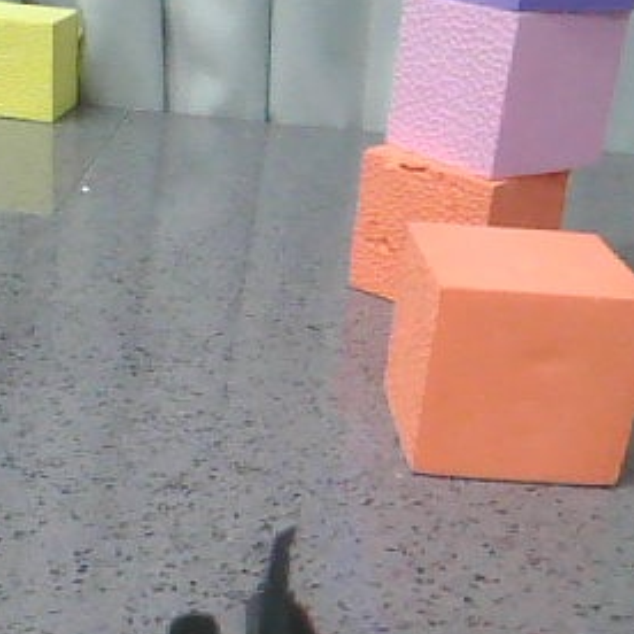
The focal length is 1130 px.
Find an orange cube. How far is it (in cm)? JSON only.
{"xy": [527, 327], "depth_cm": 31.6}
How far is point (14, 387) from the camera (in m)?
0.369
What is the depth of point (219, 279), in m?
0.478
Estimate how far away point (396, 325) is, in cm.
36.9
